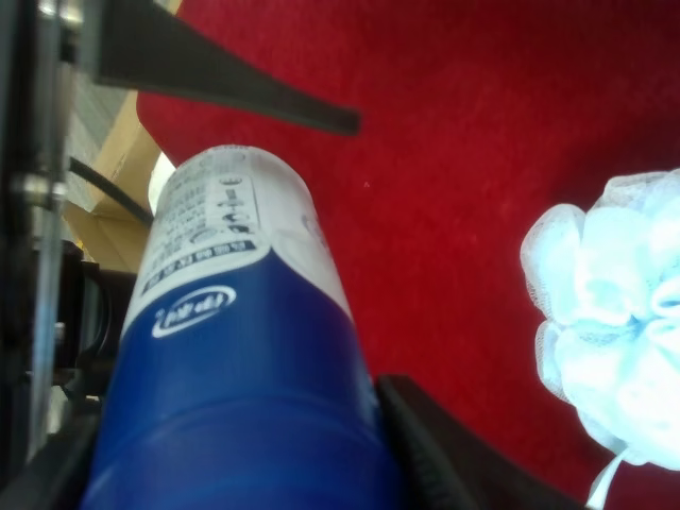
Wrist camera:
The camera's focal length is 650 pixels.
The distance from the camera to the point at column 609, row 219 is 11 inches.
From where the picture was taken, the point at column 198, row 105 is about 24 inches away.
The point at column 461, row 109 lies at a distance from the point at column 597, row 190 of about 4 inches.
